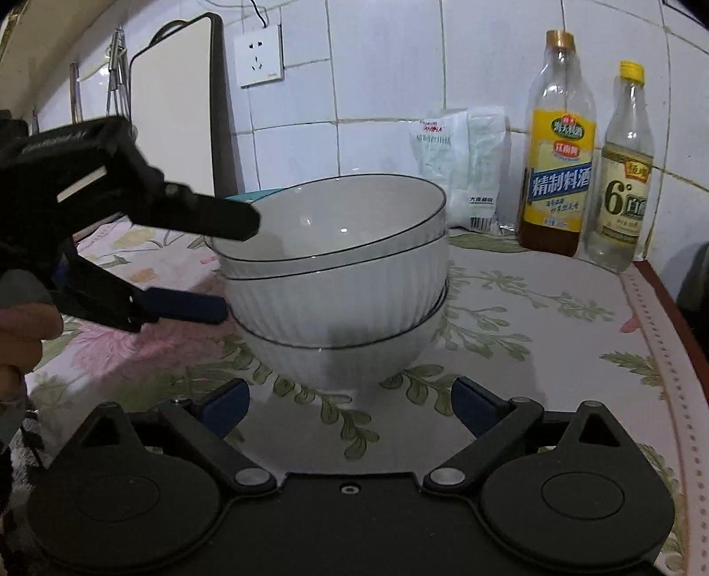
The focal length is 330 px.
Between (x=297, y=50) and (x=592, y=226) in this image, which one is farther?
(x=297, y=50)

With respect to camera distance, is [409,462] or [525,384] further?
[525,384]

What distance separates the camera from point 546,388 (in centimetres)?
17.3

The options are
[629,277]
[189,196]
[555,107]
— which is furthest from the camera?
[629,277]

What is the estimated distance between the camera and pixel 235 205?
4.70 inches

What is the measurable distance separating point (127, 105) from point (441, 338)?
76.5 centimetres

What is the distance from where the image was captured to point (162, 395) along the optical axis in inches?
7.29

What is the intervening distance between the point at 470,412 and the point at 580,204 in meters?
0.315

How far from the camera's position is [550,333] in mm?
217

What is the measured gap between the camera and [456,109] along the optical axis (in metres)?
0.322

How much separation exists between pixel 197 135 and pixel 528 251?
1.737 ft

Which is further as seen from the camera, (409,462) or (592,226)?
(592,226)

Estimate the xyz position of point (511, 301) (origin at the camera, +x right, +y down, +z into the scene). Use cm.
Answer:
(13.5, -0.6, 25.4)

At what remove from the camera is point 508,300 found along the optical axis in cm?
25.6

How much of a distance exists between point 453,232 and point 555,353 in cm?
20.9

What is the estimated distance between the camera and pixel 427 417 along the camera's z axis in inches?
6.58

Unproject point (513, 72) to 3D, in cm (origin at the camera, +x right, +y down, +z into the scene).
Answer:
(19.3, -28.1, 28.0)

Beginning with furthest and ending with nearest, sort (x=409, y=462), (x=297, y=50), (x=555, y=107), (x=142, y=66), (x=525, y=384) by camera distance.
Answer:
(x=142, y=66) > (x=297, y=50) > (x=555, y=107) > (x=525, y=384) > (x=409, y=462)

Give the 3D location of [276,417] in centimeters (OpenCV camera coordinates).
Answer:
(-4.2, 6.1, 17.3)

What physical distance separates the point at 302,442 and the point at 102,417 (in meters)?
0.109

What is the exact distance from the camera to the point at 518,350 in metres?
0.204

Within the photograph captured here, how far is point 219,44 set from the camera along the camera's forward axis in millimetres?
382

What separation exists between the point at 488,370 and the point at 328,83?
1.370 feet
